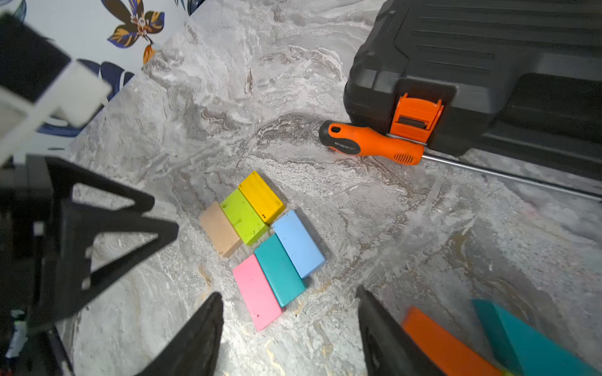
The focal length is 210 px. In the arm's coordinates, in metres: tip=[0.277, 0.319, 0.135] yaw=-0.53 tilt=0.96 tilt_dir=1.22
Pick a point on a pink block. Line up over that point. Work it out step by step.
Pink block: pixel (262, 304)
Where the gripper would land: (323, 301)
Gap right in the image: about -0.057 m
Gap up in the image: about -0.003 m
Image right, in the arm's axes = (cos(yaw), sin(yaw)) = (cos(-0.53), sin(-0.53)) = (0.863, -0.506)
Image up, in the arm's axes = (-sin(yaw), cos(yaw)) = (0.506, 0.863)
Move = gap right * image right + gap up * image up = -0.057 * (0.863, -0.506) + (-0.003) * (0.506, 0.863) = (-0.051, 0.026) m
Goal = tip + move = (0.277, 0.319) + (-0.051, 0.026) = (0.226, 0.345) m
Length of the move = sqrt((-0.051)^2 + 0.026^2) = 0.057 m
Lined up before moving (within 0.02 m)? 0.057 >= 0.02, so no
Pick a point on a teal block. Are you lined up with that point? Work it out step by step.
Teal block: pixel (279, 269)
Where the gripper would land: (323, 301)
Gap right in the image: about -0.041 m
Gap up in the image: about 0.027 m
Image right, in the arm's axes = (cos(yaw), sin(yaw)) = (cos(-0.53), sin(-0.53)) = (0.863, -0.506)
Image up, in the arm's axes = (-sin(yaw), cos(yaw)) = (0.506, 0.863)
Move = gap right * image right + gap up * image up = -0.041 * (0.863, -0.506) + 0.027 * (0.506, 0.863) = (-0.022, 0.044) m
Goal = tip + move = (0.277, 0.319) + (-0.022, 0.044) = (0.255, 0.363) m
Length of the move = sqrt((-0.022)^2 + 0.044^2) = 0.049 m
Lined up (within 0.02 m)? 0.049 >= 0.02, so no
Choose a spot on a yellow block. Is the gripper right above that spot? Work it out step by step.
Yellow block: pixel (262, 197)
Where the gripper would land: (323, 301)
Gap right in the image: about -0.065 m
Gap up in the image: about 0.101 m
Image right, in the arm's axes = (cos(yaw), sin(yaw)) = (cos(-0.53), sin(-0.53)) = (0.863, -0.506)
Image up, in the arm's axes = (-sin(yaw), cos(yaw)) = (0.506, 0.863)
Move = gap right * image right + gap up * image up = -0.065 * (0.863, -0.506) + 0.101 * (0.506, 0.863) = (-0.005, 0.120) m
Goal = tip + move = (0.277, 0.319) + (-0.005, 0.120) = (0.272, 0.439) m
Length of the move = sqrt((-0.005)^2 + 0.120^2) = 0.120 m
Lined up (within 0.02 m)? 0.120 >= 0.02, so no
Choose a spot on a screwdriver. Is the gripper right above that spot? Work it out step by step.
Screwdriver: pixel (354, 140)
Where the gripper would land: (323, 301)
Gap right in the image: about 0.045 m
Gap up in the image: about 0.145 m
Image right, in the arm's axes = (cos(yaw), sin(yaw)) = (cos(-0.53), sin(-0.53)) = (0.863, -0.506)
Image up, in the arm's axes = (-sin(yaw), cos(yaw)) = (0.506, 0.863)
Move = gap right * image right + gap up * image up = 0.045 * (0.863, -0.506) + 0.145 * (0.506, 0.863) = (0.112, 0.102) m
Goal = tip + move = (0.277, 0.319) + (0.112, 0.102) = (0.389, 0.421) m
Length of the move = sqrt(0.112^2 + 0.102^2) = 0.151 m
Lined up (within 0.02 m)? 0.151 >= 0.02, so no
